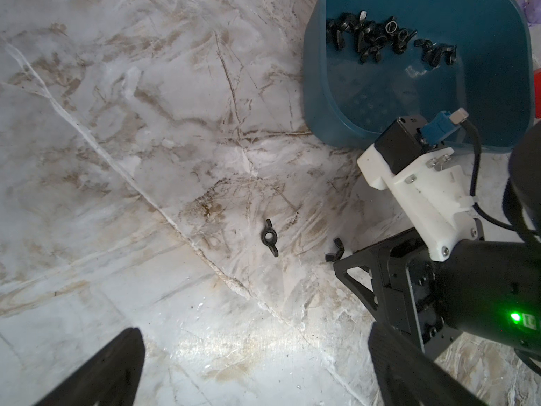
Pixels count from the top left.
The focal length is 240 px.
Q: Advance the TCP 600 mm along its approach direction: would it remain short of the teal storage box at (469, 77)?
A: No
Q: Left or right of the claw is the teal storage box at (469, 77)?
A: right
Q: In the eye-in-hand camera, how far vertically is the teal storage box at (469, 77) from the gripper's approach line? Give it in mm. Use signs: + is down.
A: -88
